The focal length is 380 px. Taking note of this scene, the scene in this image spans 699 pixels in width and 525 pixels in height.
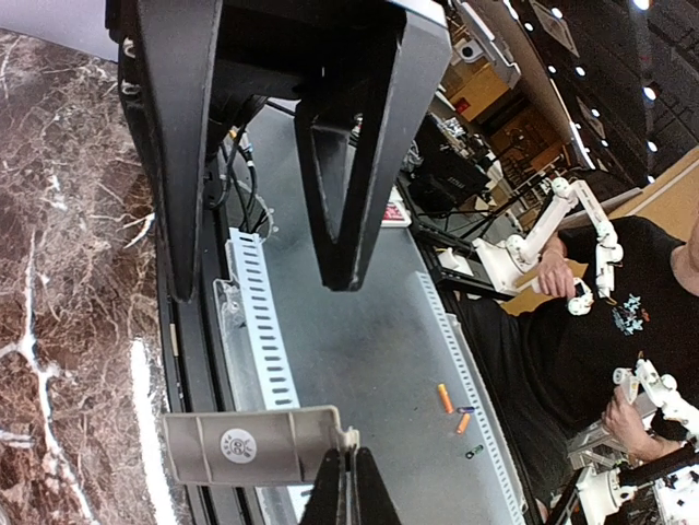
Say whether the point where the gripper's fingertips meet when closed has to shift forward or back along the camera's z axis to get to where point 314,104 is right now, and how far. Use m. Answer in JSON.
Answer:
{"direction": "forward", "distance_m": 0.033}

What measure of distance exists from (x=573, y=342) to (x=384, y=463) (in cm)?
60.3

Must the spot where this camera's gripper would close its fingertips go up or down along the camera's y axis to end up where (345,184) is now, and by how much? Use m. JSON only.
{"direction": "up", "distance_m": 0.081}

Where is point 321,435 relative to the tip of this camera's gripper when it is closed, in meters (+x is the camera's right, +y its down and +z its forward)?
(-0.008, -0.006, 0.005)

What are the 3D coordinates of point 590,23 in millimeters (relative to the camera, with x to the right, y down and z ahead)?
(2696, -2587, 2830)

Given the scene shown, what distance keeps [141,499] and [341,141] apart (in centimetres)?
25.7

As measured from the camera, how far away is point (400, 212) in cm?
71.7

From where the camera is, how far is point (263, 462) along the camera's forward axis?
0.318 ft

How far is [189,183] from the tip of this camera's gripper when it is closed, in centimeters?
8.1

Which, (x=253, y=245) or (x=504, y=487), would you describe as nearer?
(x=253, y=245)

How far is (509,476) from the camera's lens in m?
0.507

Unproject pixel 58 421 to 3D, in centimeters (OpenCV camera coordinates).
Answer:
(-19.1, 10.6, 18.8)

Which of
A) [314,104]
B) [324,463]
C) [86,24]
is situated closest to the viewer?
[324,463]

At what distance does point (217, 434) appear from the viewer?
99 millimetres

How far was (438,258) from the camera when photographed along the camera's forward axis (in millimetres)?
727

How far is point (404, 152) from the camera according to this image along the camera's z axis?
0.097 m

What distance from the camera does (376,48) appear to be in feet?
0.312

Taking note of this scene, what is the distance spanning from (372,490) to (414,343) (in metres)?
0.477

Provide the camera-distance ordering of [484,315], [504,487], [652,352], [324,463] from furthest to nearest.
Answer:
[484,315], [652,352], [504,487], [324,463]

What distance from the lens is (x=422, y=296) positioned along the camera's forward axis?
0.627 meters

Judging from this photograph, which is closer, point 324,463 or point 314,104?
point 324,463

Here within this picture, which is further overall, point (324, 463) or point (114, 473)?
point (114, 473)

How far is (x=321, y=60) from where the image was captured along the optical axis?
0.391 feet

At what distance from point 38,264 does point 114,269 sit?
0.069m

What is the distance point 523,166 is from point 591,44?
176.5 centimetres

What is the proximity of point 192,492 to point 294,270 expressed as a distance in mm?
274

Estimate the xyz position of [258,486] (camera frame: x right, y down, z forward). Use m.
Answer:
(-0.024, 0.066, 0.097)
